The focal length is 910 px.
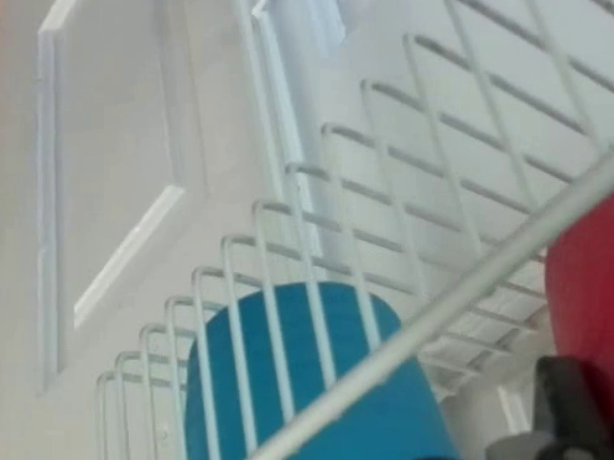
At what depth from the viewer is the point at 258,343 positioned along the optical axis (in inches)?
8.81

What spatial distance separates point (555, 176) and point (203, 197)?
25.1 centimetres

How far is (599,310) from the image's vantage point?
0.521 ft

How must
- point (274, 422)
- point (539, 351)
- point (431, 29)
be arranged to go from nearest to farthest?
point (274, 422) → point (539, 351) → point (431, 29)

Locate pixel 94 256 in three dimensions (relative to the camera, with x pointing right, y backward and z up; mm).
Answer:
(-136, -616, -19)

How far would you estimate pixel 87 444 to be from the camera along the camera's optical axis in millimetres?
539

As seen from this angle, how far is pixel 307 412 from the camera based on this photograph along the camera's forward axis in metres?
0.162

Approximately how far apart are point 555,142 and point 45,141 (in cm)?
53.7

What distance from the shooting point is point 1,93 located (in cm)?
93.3

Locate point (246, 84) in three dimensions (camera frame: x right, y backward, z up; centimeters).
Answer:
(-3.0, -49.3, 7.6)

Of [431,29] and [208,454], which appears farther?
[431,29]

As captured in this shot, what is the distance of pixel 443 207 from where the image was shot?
347 mm

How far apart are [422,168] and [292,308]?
14.8 centimetres

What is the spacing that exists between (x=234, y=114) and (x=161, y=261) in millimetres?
94

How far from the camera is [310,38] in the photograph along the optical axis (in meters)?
0.461

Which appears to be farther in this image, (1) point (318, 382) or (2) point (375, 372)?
(1) point (318, 382)

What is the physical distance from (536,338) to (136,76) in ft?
1.418

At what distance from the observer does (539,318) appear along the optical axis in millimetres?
277

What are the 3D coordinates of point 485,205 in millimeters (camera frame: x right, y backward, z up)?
(66, -329, 9)

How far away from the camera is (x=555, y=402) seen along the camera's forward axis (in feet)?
0.461

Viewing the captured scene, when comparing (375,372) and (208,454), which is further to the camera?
(208,454)

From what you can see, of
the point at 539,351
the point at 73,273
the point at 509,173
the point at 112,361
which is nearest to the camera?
the point at 539,351

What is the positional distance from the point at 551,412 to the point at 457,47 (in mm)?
249
